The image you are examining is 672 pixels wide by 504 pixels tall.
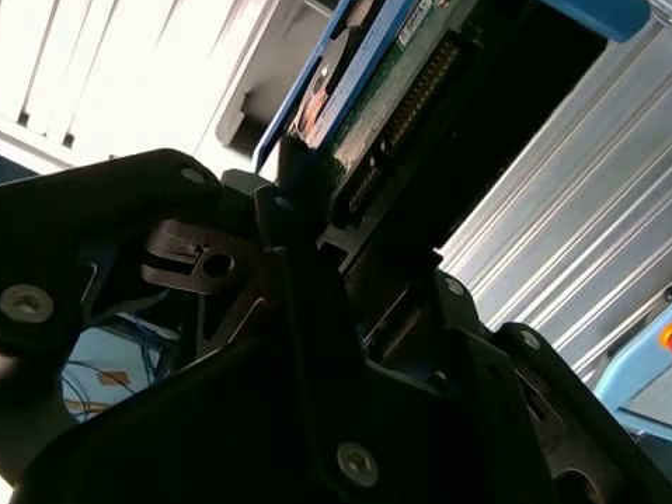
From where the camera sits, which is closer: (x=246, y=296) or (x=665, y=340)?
(x=246, y=296)

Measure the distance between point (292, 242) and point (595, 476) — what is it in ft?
0.227

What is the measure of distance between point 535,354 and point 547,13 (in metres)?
0.067

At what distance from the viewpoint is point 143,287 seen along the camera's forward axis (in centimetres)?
10.6

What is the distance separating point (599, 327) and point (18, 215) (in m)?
0.597

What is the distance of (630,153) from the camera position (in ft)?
1.576

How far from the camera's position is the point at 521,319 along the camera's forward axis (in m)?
0.574

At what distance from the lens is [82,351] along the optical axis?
1479 mm

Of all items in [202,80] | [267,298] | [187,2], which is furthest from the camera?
[202,80]

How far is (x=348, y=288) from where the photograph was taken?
12.9cm

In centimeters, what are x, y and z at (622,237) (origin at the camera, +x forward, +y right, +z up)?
(52.7, 26.1, 1.3)

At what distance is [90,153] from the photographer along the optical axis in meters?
0.462

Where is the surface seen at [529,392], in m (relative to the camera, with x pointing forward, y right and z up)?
(0.116, 0.039, -0.028)

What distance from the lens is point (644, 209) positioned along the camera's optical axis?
51.1 centimetres

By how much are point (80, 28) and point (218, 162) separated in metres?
0.148

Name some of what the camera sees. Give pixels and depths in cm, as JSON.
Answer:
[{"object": "disk", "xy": [392, 91], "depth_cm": 12.4}]

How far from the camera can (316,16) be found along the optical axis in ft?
1.288

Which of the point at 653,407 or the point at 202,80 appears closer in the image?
the point at 202,80
